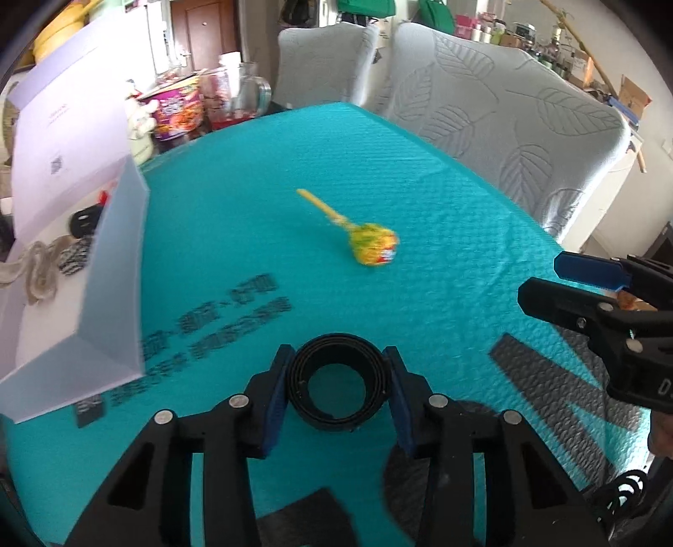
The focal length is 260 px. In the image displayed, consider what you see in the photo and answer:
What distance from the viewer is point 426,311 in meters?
0.14

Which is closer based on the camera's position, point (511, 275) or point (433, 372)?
point (433, 372)

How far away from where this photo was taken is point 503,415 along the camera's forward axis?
0.206 ft

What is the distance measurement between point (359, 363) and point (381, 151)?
0.723 feet

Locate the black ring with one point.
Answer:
[337, 381]

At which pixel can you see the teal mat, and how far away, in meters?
(421, 177), 0.218 meters

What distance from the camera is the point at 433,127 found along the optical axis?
1.141ft

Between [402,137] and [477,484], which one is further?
[402,137]

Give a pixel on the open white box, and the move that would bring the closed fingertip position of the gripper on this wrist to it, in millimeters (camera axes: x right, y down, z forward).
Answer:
[120, 269], offset (-143, -44, -2)

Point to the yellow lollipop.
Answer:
[372,248]

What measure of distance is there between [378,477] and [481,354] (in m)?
0.09

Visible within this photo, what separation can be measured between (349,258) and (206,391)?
0.12 meters

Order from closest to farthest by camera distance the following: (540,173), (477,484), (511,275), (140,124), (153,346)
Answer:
1. (477,484)
2. (153,346)
3. (511,275)
4. (140,124)
5. (540,173)

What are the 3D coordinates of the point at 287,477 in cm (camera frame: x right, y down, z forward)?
(-2.1, 8.8, 9.3)

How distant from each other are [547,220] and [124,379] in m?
0.49

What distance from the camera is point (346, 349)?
0.11 m

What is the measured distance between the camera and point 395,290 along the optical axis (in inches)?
6.00

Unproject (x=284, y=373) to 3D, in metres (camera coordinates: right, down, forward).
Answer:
(-0.020, 0.035, 0.097)

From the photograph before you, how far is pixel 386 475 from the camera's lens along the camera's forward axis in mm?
94

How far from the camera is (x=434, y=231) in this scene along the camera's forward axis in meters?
0.18

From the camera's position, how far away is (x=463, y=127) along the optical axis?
317mm
